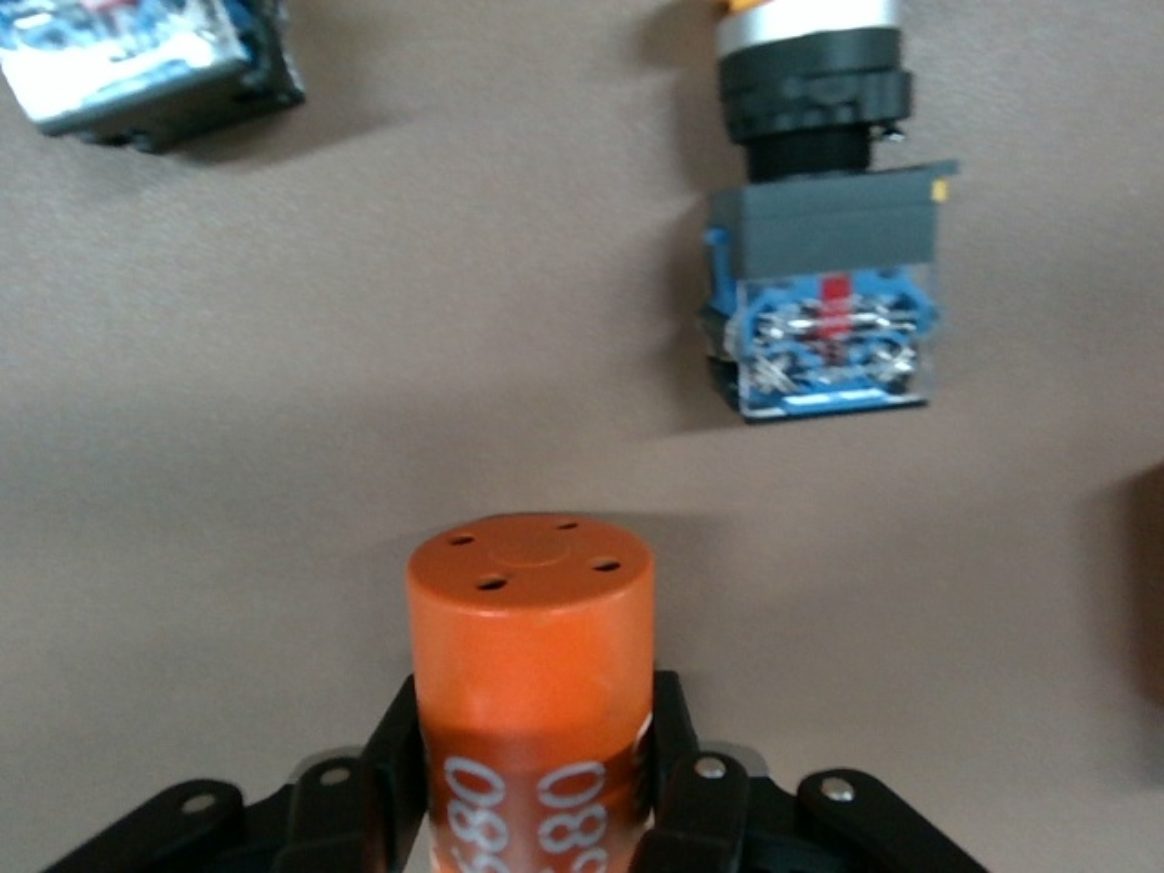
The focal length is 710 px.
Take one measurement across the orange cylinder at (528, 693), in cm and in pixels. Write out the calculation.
Actual size ≈ 4.1 cm
Edge pixels: (417, 693), (650, 693)
Size in pixels = 650 − 417 = 233 px
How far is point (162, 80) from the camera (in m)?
0.105
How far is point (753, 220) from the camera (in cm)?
11.3
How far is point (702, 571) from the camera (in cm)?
15.5
